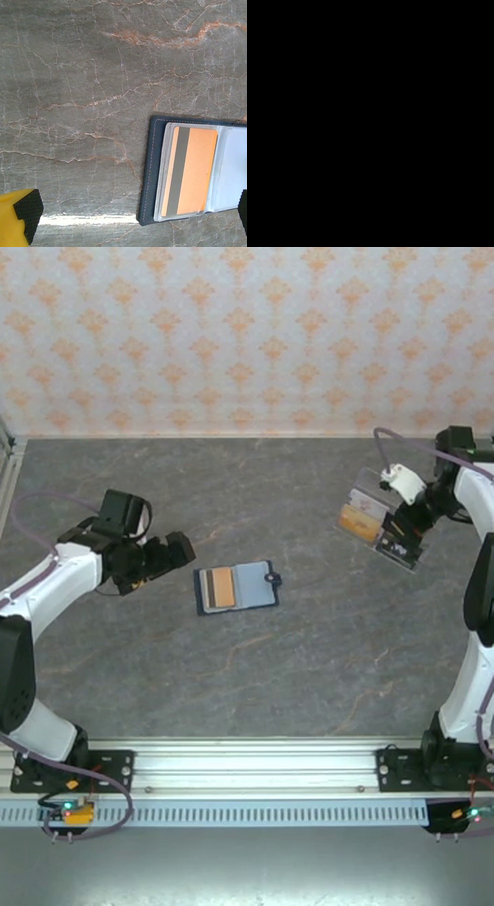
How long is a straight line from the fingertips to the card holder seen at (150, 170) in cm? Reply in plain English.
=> That's about 9.1 centimeters.
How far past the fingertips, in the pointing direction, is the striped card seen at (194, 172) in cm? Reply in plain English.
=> It's 9.0 centimeters.
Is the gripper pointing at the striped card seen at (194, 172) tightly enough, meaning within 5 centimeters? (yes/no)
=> No.
